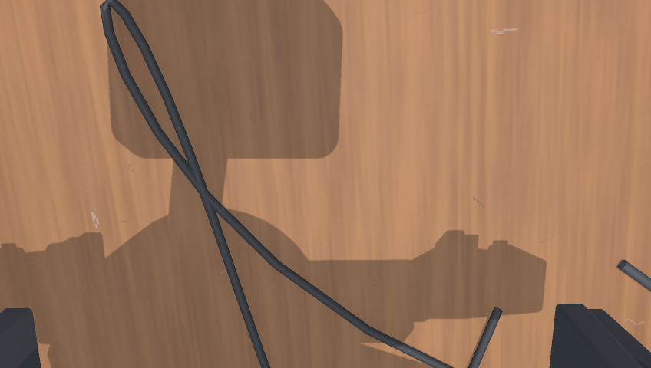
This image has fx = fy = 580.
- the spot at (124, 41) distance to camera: 17.6 cm
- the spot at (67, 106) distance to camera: 18.1 cm
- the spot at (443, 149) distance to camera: 18.3 cm
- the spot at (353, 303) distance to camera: 19.7 cm
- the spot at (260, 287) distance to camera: 19.6 cm
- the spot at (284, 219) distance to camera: 19.0 cm
